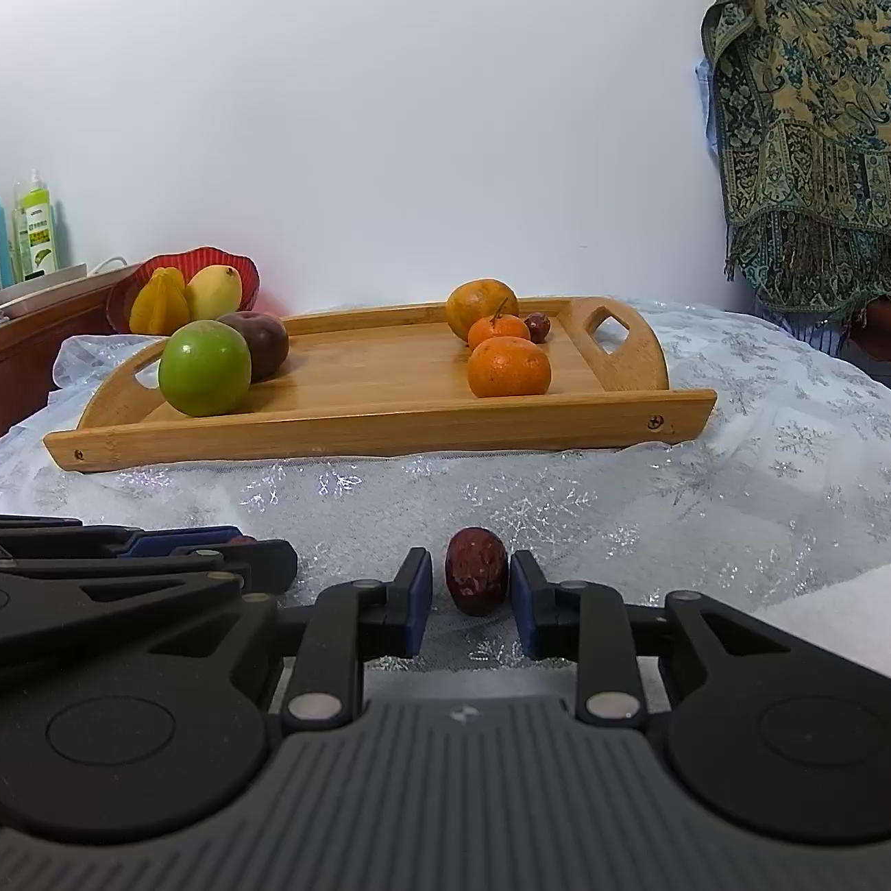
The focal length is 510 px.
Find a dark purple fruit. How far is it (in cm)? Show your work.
Position in the image: (478, 567)
Endpoints: (476, 527), (476, 615)
Size in pixels = 615 - 527 = 88 px
Actual size ≈ 2.6 cm
Depth = focal length × actual size / size in pixels = 510 × 2.6 / 88 = 15.1 cm
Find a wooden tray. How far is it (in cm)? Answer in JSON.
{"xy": [367, 382], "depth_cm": 31.7}
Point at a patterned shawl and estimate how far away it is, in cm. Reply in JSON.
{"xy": [839, 103], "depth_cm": 49.7}
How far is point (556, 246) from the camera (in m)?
0.71
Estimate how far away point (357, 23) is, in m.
0.56
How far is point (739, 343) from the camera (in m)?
0.40
